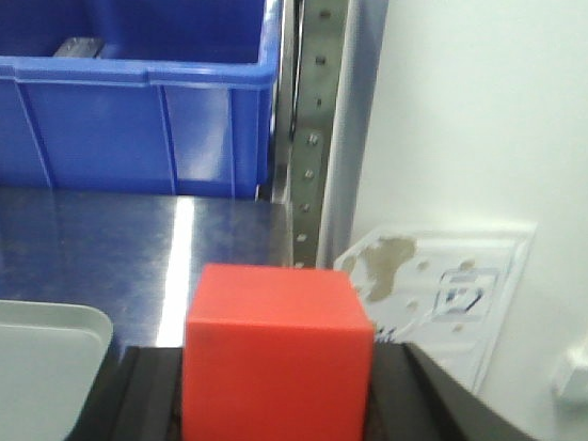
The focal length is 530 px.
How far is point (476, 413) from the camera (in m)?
0.08
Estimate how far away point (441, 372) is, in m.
0.10
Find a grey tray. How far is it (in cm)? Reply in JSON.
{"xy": [15, 364], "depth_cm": 35.8}
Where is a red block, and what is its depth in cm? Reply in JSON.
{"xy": [277, 348], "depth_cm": 9.2}
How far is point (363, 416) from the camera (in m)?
0.09
